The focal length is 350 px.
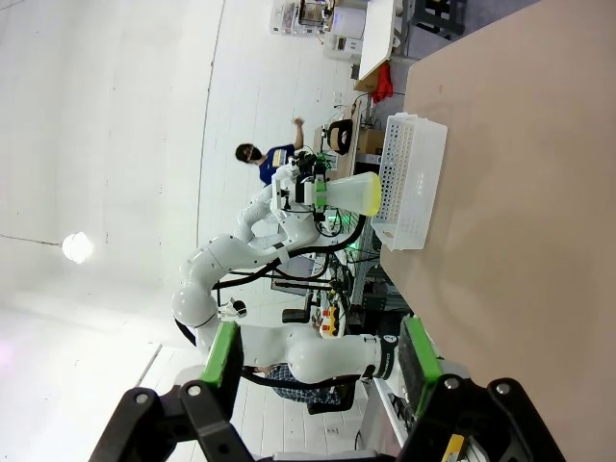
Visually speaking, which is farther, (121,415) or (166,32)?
(166,32)

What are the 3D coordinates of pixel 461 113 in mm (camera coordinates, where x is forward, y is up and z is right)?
(585, 233, 285)

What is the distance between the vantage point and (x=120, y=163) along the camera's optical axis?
12.536 feet

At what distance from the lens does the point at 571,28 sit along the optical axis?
0.912 feet

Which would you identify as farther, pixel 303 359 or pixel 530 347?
pixel 303 359

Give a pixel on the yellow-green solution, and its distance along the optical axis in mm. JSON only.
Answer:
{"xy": [366, 195], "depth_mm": 769}

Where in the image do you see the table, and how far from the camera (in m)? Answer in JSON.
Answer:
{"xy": [520, 192], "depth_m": 0.409}

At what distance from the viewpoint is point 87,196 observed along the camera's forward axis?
12.674 ft

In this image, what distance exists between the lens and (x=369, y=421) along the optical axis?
1.147m

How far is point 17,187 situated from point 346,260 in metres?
4.567

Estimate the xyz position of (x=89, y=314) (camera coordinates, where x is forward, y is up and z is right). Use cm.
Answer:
(342.2, -90.2, -257.6)

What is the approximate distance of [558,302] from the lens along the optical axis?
31.7 centimetres

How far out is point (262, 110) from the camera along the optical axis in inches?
153.34

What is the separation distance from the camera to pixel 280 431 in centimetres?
241.7

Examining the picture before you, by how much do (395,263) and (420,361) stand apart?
0.823 meters

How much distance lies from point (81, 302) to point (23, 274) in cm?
139.5

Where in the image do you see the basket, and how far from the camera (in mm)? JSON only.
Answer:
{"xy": [413, 177], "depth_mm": 667}

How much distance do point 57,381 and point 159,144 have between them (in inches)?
112.93

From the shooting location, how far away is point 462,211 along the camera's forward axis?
56.9 centimetres

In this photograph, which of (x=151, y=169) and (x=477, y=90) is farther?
(x=151, y=169)
